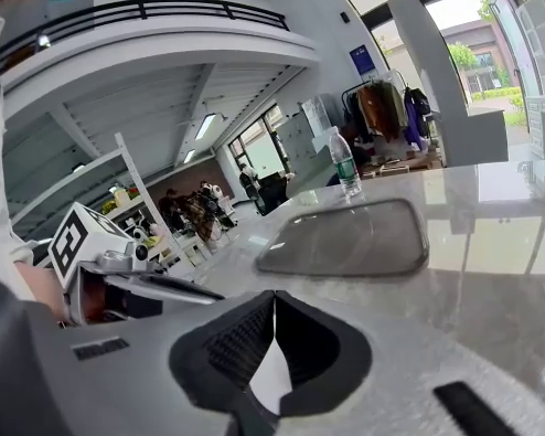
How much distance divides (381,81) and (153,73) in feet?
10.472

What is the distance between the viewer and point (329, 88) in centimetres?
253.5

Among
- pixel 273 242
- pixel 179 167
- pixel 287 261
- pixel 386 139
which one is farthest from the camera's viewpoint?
pixel 179 167

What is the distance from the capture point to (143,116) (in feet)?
7.078

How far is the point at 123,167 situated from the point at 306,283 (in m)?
1.944

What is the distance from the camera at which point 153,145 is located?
338.8 cm

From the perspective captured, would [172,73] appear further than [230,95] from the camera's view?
No

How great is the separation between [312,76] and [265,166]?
2.911m

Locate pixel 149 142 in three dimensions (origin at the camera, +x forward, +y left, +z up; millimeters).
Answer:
(3160, 2904, 1724)

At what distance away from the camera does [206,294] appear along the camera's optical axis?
15.9 centimetres

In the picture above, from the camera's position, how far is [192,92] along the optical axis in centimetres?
227.1

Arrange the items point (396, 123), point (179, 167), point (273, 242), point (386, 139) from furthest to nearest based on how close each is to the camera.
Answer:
point (179, 167), point (386, 139), point (396, 123), point (273, 242)

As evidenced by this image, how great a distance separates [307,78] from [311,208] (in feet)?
11.631

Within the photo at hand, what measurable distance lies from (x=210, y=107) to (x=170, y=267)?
338.1cm

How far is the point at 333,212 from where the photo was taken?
0.474 m

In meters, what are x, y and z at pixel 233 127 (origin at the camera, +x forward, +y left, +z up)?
(4.631, 1.218, 2.780)

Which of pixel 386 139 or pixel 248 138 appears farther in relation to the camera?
pixel 248 138

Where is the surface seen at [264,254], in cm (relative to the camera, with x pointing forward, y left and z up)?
(44.0, 2.2, -9.8)

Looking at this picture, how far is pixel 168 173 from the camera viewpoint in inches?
179.45

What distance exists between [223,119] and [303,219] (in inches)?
150.48

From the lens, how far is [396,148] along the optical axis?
217.1 cm

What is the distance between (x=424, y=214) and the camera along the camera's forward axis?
0.272m
